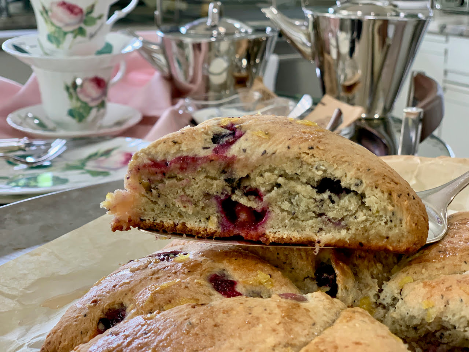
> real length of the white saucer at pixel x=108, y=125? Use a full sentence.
Taking its longest dimension, the white saucer at pixel x=108, y=125 measures about 14.3 centimetres.
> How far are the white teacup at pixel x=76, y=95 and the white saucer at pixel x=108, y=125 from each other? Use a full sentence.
A straight line from the white teacup at pixel x=76, y=95 to the white saucer at pixel x=108, y=125 would be 4.9 centimetres long.
